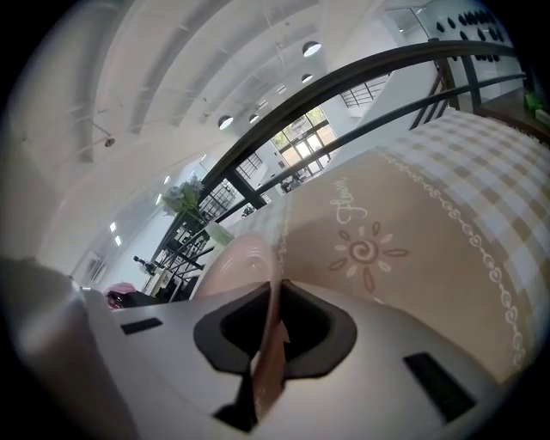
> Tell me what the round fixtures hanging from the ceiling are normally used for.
Lighting the room
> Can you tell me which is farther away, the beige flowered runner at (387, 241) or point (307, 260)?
point (307, 260)
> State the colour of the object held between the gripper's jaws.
It is pink.
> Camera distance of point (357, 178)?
~287 mm
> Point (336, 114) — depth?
~5494 mm
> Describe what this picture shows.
A fisheye view from a gripper shows its jaws around a pink dish-like object above a patterned, tablecloth-covered surface, with a railing and a bright, high-ceilinged room beyond.
